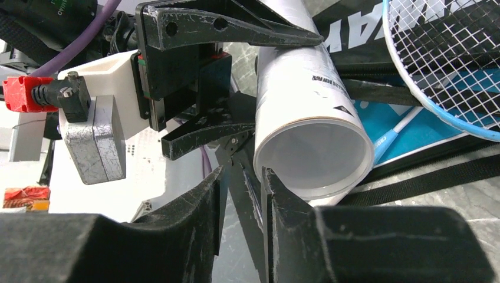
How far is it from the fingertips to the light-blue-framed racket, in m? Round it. 0.23
